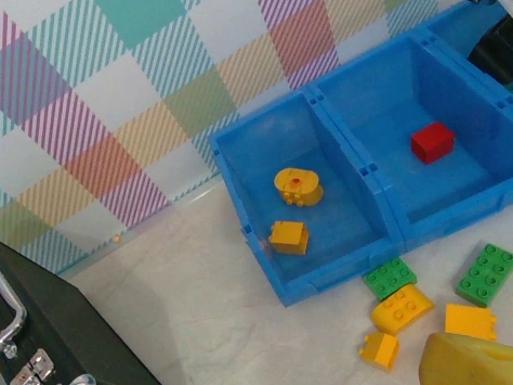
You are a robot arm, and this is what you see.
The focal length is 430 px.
How long would the green lego seen at (483, 282) be if I held it up to a ruler, in millimetres?
=> 67 mm.
Quick check: how far is the red lego seen at (432, 142) from the green lego seen at (483, 282), in millimetres?
=> 186 mm.
For a 200 mm opening, is the blue bin seen at (353, 231) narrow enough?
=> Yes.
Between the green lego seen at (483, 282) and the red lego seen at (432, 142), what's closest to the camera?
=> The green lego.
Report the longest visible dimension of the blue bin seen at (353, 231). (Unit: millimetres)
=> 245 mm.
